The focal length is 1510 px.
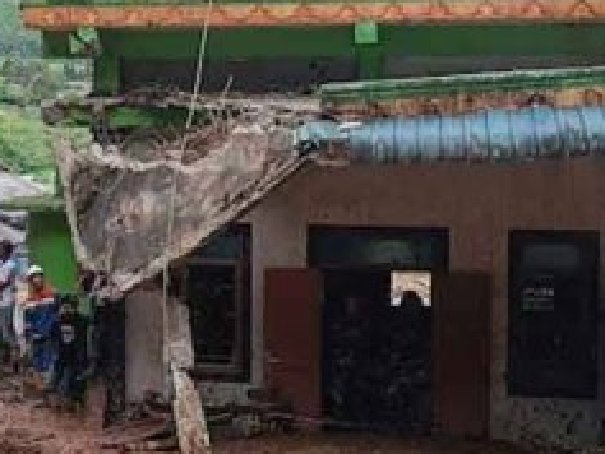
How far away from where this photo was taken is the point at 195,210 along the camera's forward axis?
12473 mm

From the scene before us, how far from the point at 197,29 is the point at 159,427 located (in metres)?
3.73

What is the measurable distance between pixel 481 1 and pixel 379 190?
217cm

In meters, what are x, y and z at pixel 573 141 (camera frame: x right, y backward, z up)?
(2.01, -11.54, 0.64)

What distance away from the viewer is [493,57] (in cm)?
1419

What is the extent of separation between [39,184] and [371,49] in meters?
31.8

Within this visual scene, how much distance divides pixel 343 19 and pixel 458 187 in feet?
6.59

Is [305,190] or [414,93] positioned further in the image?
[305,190]

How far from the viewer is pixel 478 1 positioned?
43.9 ft

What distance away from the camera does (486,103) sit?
11.9 m

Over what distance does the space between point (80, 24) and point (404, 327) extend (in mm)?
4261

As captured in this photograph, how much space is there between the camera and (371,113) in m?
12.1

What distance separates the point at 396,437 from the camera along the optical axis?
1424cm

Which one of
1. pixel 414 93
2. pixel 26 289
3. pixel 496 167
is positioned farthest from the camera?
pixel 26 289

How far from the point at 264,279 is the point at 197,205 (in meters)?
2.45

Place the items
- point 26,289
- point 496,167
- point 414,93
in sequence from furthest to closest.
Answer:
point 26,289 > point 496,167 > point 414,93

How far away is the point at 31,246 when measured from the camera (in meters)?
15.9

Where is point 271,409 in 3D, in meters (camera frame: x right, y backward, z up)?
(-0.30, -14.59, -1.75)

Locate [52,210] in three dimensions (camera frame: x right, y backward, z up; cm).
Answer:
(-259, -1554, 17)

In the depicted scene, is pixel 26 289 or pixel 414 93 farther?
pixel 26 289

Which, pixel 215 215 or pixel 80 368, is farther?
pixel 80 368

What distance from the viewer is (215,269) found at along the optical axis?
15.0m

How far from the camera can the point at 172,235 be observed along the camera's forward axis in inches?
494
